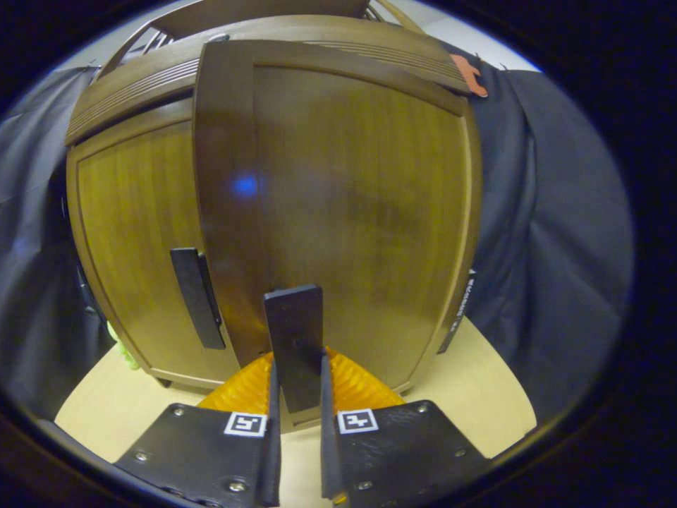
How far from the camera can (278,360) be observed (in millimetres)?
112

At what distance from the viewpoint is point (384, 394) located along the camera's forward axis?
0.281 feet

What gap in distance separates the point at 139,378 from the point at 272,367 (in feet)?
1.596

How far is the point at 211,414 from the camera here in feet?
0.175

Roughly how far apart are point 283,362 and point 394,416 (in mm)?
75

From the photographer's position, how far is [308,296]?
0.364 feet

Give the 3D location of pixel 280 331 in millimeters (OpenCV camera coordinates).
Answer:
(-29, 46, 108)

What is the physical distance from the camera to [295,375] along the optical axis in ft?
0.391

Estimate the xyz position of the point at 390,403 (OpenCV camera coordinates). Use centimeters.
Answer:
(2.7, 7.3, 7.7)

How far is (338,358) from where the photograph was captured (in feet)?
0.409

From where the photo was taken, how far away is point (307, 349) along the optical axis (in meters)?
0.118

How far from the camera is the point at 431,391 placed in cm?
35.0

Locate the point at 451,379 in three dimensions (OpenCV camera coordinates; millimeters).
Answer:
(265, 302, 378)

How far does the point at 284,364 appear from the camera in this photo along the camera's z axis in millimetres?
114
